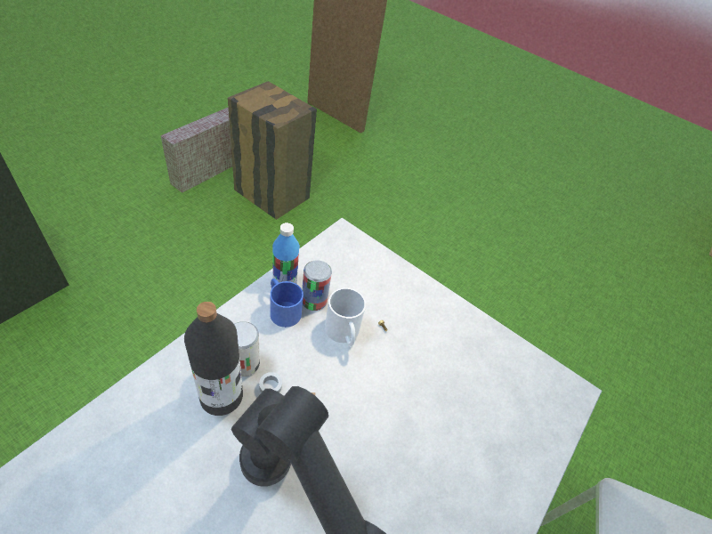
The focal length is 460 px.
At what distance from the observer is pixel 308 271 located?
106.6 centimetres

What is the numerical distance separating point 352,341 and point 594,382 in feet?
5.432

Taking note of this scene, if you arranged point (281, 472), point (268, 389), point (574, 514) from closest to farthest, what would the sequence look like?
point (268, 389) < point (281, 472) < point (574, 514)

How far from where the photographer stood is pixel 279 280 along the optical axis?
114.1 cm

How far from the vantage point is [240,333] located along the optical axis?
935 mm

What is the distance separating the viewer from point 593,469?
1.896 metres

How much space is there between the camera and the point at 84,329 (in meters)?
1.989

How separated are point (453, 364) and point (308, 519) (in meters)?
0.469

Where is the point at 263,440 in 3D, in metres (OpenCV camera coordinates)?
(-0.137, 0.257, 0.686)

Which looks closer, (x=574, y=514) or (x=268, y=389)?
(x=268, y=389)

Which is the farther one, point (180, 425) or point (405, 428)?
point (405, 428)

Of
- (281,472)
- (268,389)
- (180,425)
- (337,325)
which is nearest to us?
(268,389)

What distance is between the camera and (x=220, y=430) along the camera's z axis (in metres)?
0.924

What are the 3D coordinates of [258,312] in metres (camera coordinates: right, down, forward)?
(-0.236, 0.111, 1.119)

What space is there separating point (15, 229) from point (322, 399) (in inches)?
59.73

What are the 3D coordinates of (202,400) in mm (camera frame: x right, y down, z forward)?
(-301, 261, 907)

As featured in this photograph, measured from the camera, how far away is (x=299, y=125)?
227.2cm

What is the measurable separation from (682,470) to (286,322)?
1906mm

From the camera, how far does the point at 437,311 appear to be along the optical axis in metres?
1.199

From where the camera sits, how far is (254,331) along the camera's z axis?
943 mm

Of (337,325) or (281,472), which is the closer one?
(281,472)

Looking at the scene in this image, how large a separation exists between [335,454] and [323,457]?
0.272m

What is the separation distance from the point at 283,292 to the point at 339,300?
0.453 feet
